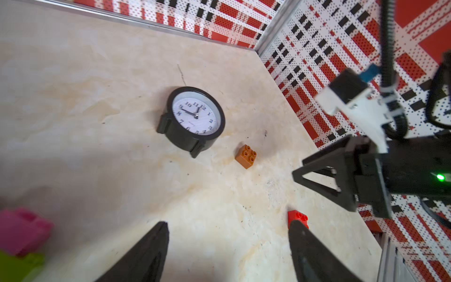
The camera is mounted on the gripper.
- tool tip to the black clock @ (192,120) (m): 0.203
